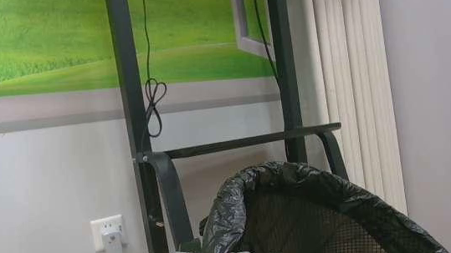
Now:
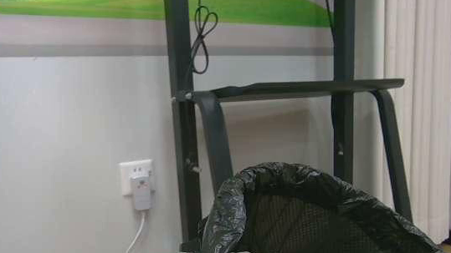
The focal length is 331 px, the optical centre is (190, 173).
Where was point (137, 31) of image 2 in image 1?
[97, 99]
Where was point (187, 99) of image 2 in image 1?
[144, 161]
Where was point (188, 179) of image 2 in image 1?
[153, 233]
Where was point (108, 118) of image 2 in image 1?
[76, 180]
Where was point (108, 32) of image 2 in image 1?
[70, 104]
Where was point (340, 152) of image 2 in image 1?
hidden
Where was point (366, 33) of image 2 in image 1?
[308, 80]
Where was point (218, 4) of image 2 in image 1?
[171, 67]
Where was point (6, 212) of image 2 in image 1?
out of view
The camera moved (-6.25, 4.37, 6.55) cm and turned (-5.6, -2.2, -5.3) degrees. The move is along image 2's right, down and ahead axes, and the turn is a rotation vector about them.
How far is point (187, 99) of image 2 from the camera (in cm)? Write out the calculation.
In image 1: (144, 161)
Lens distortion: small
With the camera's turn undone = (144, 161) rotated by (5.6, 2.2, 5.3) degrees = (159, 125)
Parallax in x = 159 - 187 = -28 px
Pixels from centre = 159 - 190 = -31 px
Depth = (focal length * move right - pixels from centre * move ahead) / parallax = (331 * (-6.25) - (-31) * 6.55) / (-28) = (-2068.75 - (-203.05)) / (-28) = -1865.7 / (-28) = 66.6 cm
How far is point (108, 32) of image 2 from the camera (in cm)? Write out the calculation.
In image 1: (70, 104)
Lens distortion: small
With the camera's turn undone = (70, 104) rotated by (5.6, 2.2, 5.3) degrees = (90, 60)
Parallax in y = 60 - 32 = 28 px
Pixels from centre = 60 - 173 = -113 px
Depth = (focal length * move down - pixels from centre * move ahead) / parallax = (331 * 4.37 - (-113) * 6.55) / 28 = (1446.47 - (-740.15)) / 28 = 2186.62 / 28 = 78.1 cm
